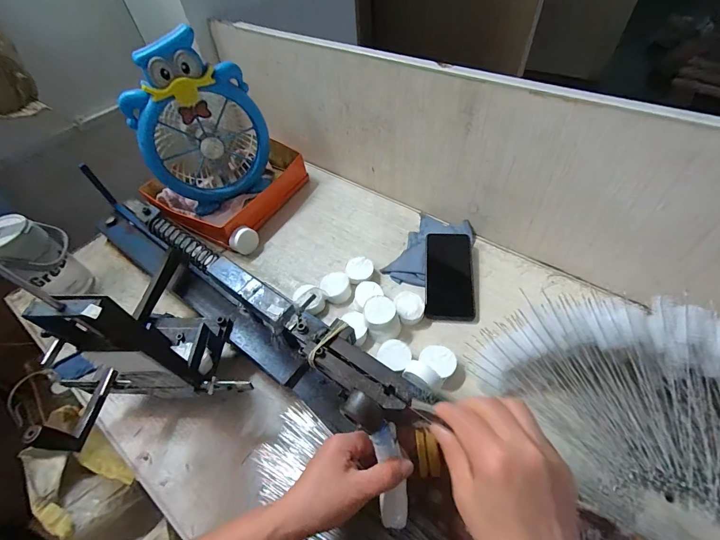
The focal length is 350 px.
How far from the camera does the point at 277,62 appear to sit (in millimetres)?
700

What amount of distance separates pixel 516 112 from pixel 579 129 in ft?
0.26

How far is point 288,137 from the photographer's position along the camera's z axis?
0.82m

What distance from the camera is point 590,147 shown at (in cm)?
43.7

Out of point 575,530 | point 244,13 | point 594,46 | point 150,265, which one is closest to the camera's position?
point 575,530

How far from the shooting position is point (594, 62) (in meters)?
1.95

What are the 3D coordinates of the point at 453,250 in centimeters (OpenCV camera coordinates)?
(16.5, -3.4, 61.5)

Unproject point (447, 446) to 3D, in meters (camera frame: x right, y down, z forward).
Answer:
(0.069, 0.139, 0.273)

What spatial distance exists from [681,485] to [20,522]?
4.951 ft

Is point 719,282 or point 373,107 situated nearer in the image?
point 719,282

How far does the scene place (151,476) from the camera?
17.69 inches

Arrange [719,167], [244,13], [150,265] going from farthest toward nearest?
[244,13] → [150,265] → [719,167]

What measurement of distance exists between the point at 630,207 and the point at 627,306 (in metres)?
0.13

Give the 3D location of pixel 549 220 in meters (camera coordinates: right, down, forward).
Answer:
(0.291, -0.077, 0.534)

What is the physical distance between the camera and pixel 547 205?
0.52 m

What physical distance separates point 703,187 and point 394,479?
463 mm

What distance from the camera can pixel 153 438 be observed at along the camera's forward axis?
479mm

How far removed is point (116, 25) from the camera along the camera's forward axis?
95.0 centimetres

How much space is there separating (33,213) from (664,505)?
4.018 feet

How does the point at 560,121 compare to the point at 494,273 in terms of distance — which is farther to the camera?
the point at 494,273

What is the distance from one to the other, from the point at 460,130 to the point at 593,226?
0.24m

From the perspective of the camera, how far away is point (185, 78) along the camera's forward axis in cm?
56.7

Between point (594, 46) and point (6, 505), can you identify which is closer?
point (6, 505)
